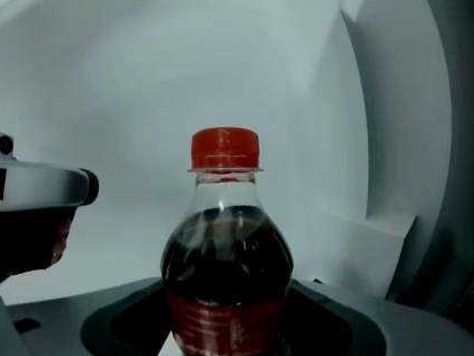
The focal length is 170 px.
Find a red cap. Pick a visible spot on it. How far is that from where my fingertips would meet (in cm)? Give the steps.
Where the fingertips would meet: at (220, 279), depth ~ 10.7 cm
Red cap: at (224, 148), depth ~ 6.2 cm
Forward = object depth - fingertip depth = 6.2 - 10.7 = -4.5 cm
Right of the fingertips ~ 0.5 cm
Down from the fingertips ~ -7.2 cm
Straight-line distance = sqrt(forward**2 + right**2 + down**2) = sqrt((-4.5)**2 + 0.5**2 + (-7.2)**2) = 8.5 cm
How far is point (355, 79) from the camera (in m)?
0.250
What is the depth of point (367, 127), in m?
0.278
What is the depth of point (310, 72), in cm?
32.1
